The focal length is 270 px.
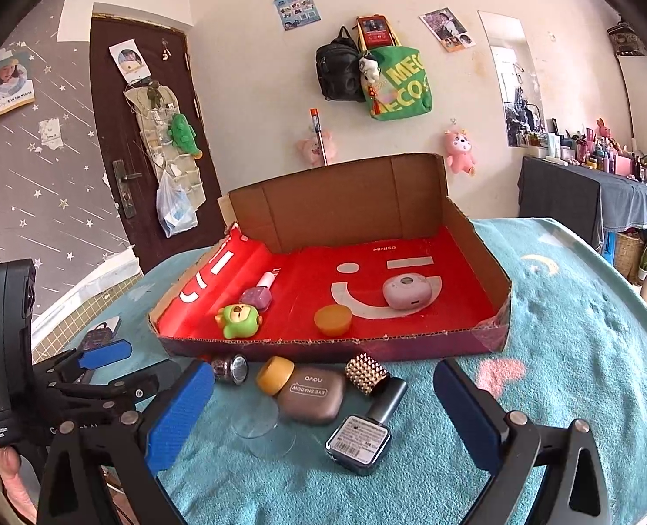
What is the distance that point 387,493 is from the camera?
0.366 ft

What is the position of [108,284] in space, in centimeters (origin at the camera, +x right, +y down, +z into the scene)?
(-75.2, 5.6, 70.6)

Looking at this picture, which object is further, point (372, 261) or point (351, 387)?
point (372, 261)

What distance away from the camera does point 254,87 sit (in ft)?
4.069

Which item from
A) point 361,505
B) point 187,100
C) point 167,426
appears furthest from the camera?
point 187,100

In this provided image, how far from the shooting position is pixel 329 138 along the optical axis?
1295 mm

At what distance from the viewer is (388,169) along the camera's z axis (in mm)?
376

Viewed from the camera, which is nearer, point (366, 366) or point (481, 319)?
point (366, 366)

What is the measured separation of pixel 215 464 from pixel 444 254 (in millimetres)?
356

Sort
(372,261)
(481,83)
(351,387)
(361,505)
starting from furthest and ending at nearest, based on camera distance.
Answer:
(481,83) > (372,261) > (351,387) > (361,505)

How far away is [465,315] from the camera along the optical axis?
22.8cm

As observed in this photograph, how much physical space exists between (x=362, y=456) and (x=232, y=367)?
141 millimetres

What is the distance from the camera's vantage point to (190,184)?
1.236 m

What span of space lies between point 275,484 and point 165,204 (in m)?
1.203

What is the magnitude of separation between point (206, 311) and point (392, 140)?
1294mm

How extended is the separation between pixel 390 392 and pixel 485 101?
1.563m

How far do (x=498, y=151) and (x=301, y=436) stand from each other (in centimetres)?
160.8

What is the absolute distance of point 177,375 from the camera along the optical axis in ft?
0.485

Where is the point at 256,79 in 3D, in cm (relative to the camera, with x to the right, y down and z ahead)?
(-37.1, -104.5, 121.4)

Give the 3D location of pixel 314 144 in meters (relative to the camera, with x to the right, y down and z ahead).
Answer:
(-0.044, -0.612, 1.285)

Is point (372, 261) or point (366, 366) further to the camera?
point (372, 261)

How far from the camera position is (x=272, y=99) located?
1.262m

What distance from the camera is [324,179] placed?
0.401m
